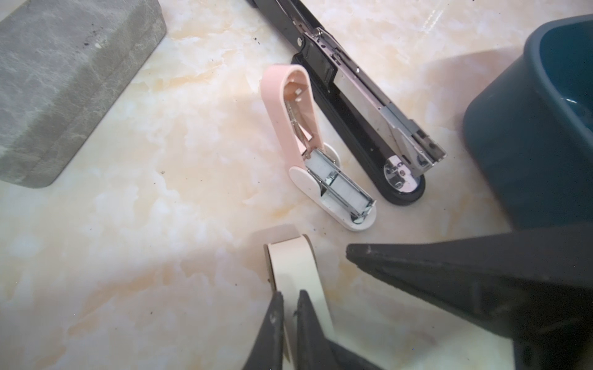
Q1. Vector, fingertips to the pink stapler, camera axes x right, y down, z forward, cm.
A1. (1.6, -6.7, 4.5)

